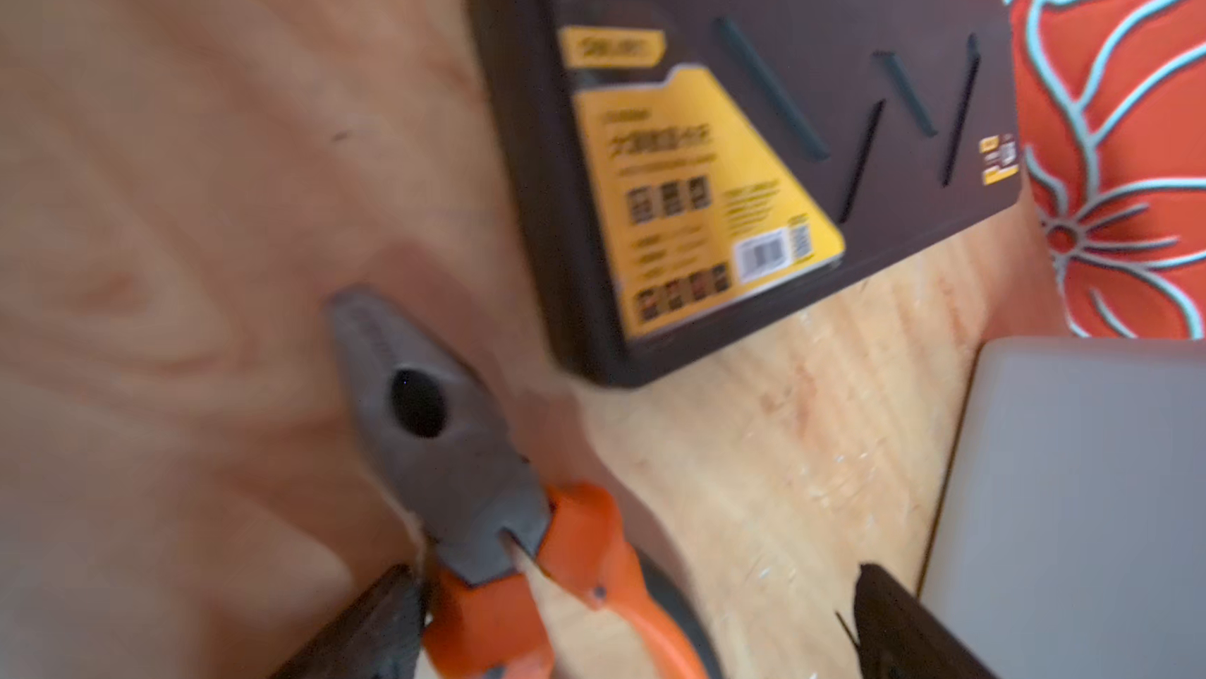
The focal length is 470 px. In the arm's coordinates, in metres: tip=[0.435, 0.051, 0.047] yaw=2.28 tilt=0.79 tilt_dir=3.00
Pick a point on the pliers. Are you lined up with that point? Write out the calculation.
Pliers: pixel (465, 466)
Where the gripper would land if it went straight down: (611, 569)
Gap right in the image ≈ -0.030 m
Gap up in the image ≈ 0.025 m
Image right, in the arm's axes = (cos(yaw), sin(yaw)) = (cos(2.28), sin(2.28)) = (-0.651, 0.759)
Image up, in the arm's axes = (-sin(yaw), cos(yaw)) = (-0.759, -0.651)
Move = gap right * image right + gap up * image up = -0.030 * (-0.651, 0.759) + 0.025 * (-0.759, -0.651) = (0.001, -0.039) m
Goal = tip + move = (0.435, 0.051) + (0.001, -0.039) = (0.436, 0.012) m
Length of the move = sqrt(0.001^2 + (-0.039)^2) = 0.039 m
Lined up (within 0.02 m)? 0.039 >= 0.02, so no
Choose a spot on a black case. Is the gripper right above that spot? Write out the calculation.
Black case: pixel (720, 152)
Where the gripper would land if it went straight down: (611, 569)
Gap right in the image ≈ 0.025 m
Gap up in the image ≈ 0.088 m
Image right, in the arm's axes = (cos(yaw), sin(yaw)) = (cos(2.28), sin(2.28)) = (-0.651, 0.759)
Image up, in the arm's axes = (-sin(yaw), cos(yaw)) = (-0.759, -0.651)
Move = gap right * image right + gap up * image up = 0.025 * (-0.651, 0.759) + 0.088 * (-0.759, -0.651) = (-0.083, -0.038) m
Goal = tip + move = (0.435, 0.051) + (-0.083, -0.038) = (0.352, 0.013) m
Length of the move = sqrt((-0.083)^2 + (-0.038)^2) = 0.091 m
Lined up (within 0.02 m)? 0.091 >= 0.02, so no
